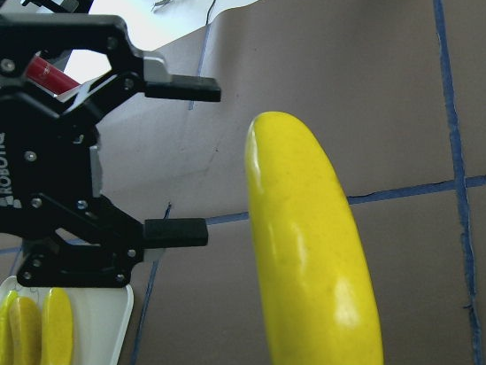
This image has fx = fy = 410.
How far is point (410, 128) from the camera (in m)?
0.437
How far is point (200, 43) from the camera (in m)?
0.748
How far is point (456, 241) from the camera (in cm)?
36.3
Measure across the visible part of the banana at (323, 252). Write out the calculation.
True span ≈ 3.2 cm
Edges: (257, 262), (361, 247)
Span in the image = √((361 − 257)² + (262 − 247)²) = 105 px
